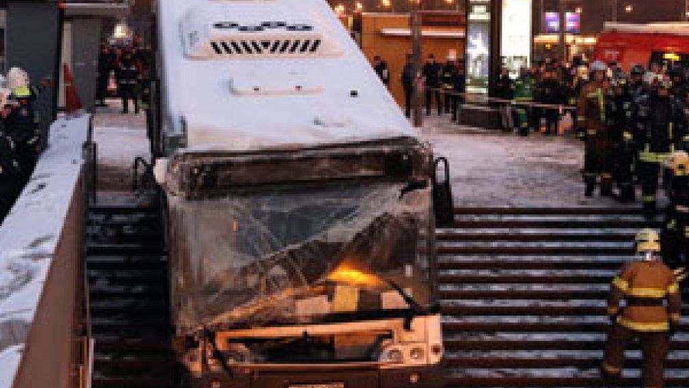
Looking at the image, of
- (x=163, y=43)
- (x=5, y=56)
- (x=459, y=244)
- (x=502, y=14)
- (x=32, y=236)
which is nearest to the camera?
(x=32, y=236)

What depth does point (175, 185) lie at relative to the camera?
9.58 metres

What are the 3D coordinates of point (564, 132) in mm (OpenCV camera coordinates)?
(5042, -1411, 27704)

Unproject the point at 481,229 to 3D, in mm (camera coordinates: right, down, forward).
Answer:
(1762, 450, 15529)

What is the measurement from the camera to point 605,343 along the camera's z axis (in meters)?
12.9

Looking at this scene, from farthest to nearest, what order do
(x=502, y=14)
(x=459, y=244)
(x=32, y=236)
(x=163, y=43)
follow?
1. (x=502, y=14)
2. (x=459, y=244)
3. (x=163, y=43)
4. (x=32, y=236)

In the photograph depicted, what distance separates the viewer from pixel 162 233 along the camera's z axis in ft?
40.5

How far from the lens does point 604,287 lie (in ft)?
47.5

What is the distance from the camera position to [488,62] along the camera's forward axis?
28585 millimetres

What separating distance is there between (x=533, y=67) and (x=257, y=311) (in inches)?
833

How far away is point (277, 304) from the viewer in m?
9.71

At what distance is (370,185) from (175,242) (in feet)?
5.50

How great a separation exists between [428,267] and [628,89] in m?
10.6

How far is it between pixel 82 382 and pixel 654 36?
3268 centimetres

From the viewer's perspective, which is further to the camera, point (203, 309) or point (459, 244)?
point (459, 244)

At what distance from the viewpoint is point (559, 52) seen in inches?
1552

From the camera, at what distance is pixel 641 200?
17.0 metres

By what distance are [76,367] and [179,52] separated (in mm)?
3208

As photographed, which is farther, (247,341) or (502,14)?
(502,14)

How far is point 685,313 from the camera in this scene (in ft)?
46.0

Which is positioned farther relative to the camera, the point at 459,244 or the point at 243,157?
the point at 459,244

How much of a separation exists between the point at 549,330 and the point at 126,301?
472 centimetres

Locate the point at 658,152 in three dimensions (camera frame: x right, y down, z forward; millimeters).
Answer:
(4098, -542, 15799)
